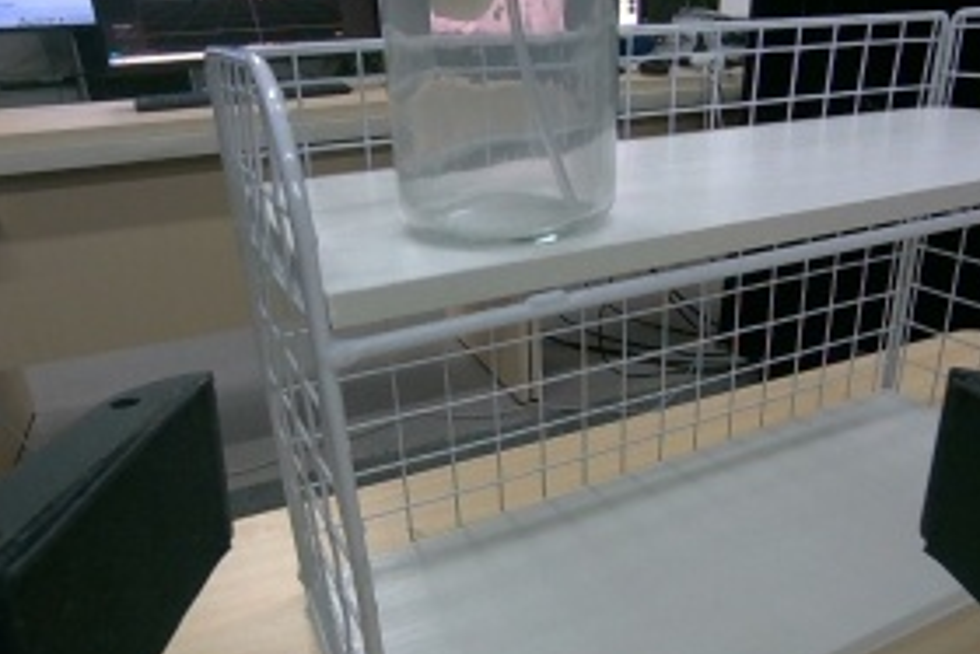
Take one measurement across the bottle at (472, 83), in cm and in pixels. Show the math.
Actual size ≈ 5.9 cm
Edges: (386, 83), (617, 83)
Apparent size = 617 - 386 = 231 px
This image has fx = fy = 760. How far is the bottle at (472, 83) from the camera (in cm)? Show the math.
Depth = focal length × actual size / apparent size = 760 × 5.9 / 231 = 19.4 cm
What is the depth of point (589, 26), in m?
0.182
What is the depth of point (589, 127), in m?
0.192
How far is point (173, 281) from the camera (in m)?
1.393
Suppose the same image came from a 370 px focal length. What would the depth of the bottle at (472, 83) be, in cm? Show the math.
Depth = focal length × actual size / apparent size = 370 × 5.9 / 231 = 9.5 cm
